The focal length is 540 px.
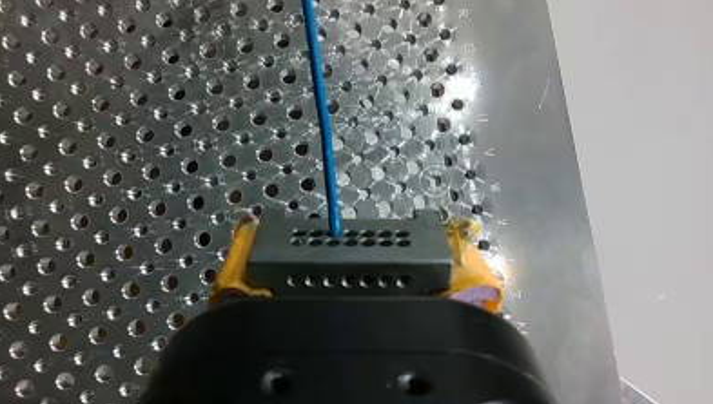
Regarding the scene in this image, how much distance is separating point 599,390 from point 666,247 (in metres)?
0.09

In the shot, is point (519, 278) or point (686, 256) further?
point (686, 256)

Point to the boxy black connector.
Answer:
[347, 265]

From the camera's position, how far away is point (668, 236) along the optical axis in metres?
0.32

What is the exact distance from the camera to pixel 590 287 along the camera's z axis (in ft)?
1.00

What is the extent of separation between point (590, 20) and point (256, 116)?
203mm

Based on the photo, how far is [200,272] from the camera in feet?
0.94

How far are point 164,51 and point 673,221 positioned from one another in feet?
1.01

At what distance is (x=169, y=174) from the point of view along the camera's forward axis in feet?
0.95

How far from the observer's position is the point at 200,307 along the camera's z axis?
0.941ft

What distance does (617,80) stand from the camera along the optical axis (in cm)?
32.5

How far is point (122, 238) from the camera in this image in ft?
0.93

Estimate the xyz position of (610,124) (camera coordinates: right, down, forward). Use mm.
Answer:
(149, -46, 322)

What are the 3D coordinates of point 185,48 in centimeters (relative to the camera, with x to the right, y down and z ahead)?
(-9.2, -8.3, 29.3)

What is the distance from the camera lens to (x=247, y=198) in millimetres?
292

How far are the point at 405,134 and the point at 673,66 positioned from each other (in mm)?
170

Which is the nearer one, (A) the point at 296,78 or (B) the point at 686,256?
(A) the point at 296,78

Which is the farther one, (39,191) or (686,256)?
(686,256)
